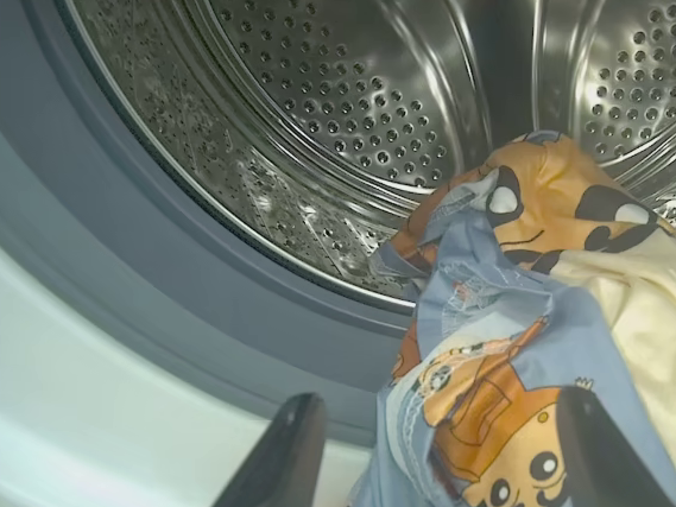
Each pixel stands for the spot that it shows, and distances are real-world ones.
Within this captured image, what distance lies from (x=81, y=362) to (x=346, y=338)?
9.0 cm

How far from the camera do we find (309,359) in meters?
0.22

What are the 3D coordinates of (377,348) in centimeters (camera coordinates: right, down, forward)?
(1.5, 3.8, 23.4)

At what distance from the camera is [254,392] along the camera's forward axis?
0.21 meters

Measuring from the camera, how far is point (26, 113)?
0.678ft

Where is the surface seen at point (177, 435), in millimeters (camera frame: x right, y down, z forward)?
(-57, 66, 221)

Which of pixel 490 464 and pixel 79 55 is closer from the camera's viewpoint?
pixel 490 464

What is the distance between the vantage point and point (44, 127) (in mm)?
213

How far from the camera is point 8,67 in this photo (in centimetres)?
20.3

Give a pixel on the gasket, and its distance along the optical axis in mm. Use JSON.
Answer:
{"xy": [54, 268], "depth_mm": 195}

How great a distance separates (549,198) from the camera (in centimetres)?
20.8

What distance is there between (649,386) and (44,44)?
0.734 feet

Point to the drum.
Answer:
(314, 67)

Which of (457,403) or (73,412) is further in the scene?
(73,412)

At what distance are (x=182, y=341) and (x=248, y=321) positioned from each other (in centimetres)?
2.5

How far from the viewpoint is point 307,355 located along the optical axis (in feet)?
0.72

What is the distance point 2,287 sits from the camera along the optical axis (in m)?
0.20

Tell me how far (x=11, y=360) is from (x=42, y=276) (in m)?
0.04
